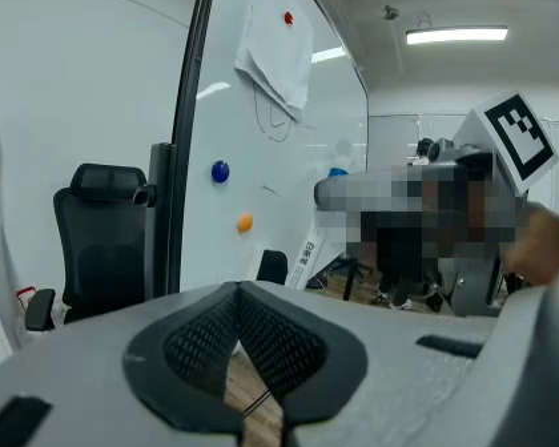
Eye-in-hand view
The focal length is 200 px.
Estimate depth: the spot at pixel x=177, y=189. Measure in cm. 20.2 centimeters
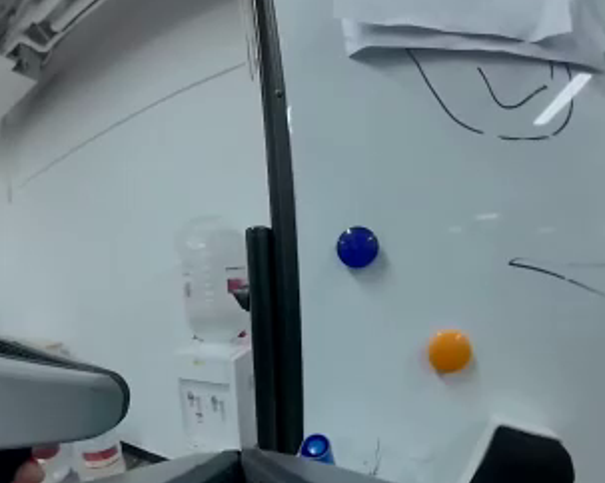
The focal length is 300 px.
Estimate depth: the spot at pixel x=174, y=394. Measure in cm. 133.3 centimeters
